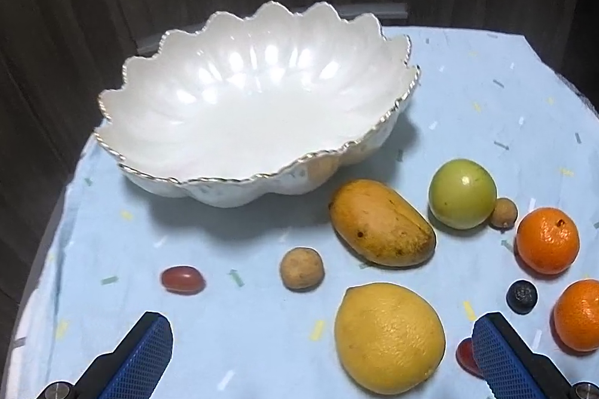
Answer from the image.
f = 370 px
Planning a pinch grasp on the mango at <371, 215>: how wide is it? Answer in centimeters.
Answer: 4.7 cm.
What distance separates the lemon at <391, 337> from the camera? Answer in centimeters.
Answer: 16.0 cm.
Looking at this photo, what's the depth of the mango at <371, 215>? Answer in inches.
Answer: 9.0 in.
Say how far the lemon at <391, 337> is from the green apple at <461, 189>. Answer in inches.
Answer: 4.5 in.
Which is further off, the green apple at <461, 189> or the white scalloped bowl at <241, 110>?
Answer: The white scalloped bowl.
